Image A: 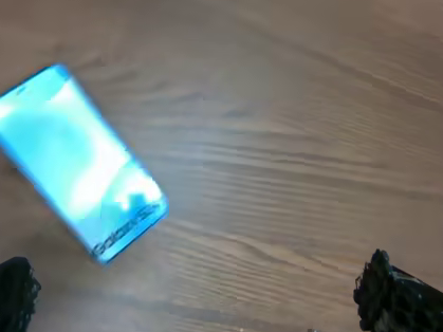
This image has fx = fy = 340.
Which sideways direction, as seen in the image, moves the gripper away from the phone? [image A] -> Right.
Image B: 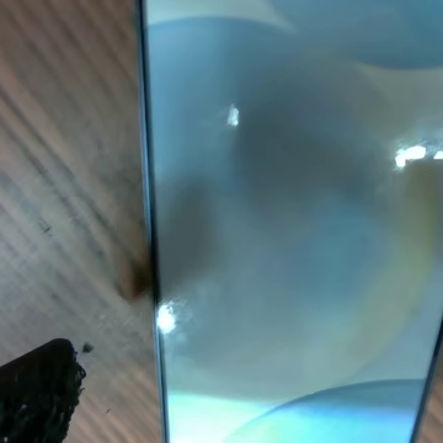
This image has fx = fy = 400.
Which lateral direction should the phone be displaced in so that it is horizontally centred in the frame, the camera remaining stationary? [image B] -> Left.
